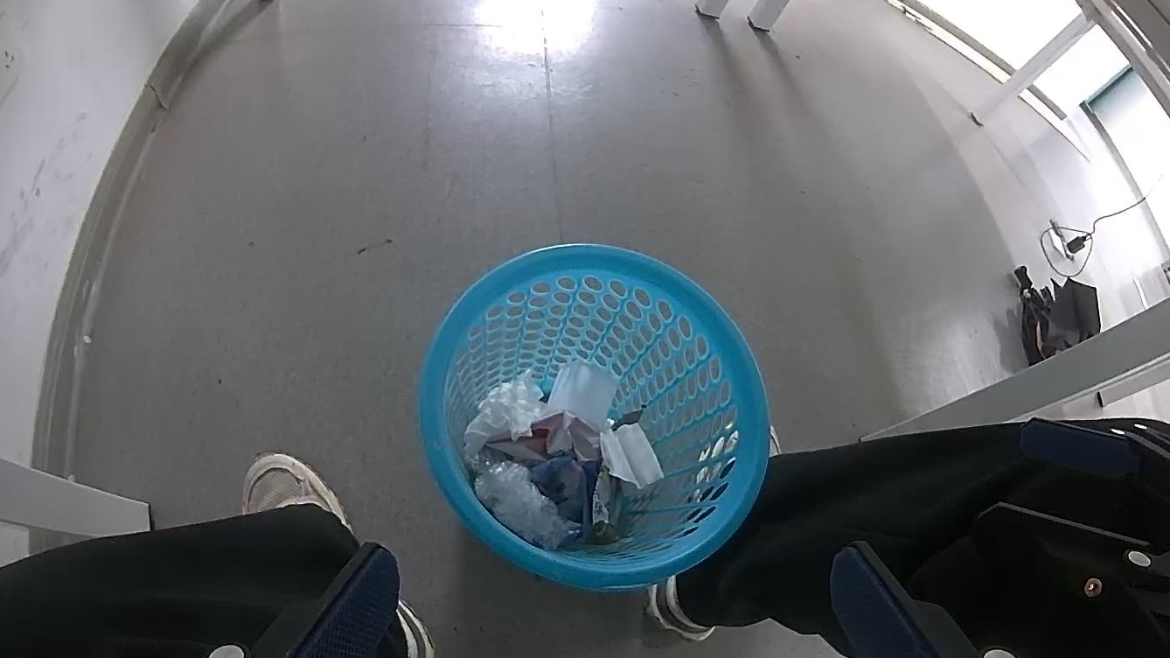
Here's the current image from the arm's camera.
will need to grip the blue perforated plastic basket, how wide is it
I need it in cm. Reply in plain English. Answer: Approximately 26.3 centimeters.
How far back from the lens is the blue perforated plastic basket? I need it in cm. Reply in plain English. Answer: Estimated at 44.2 centimeters.
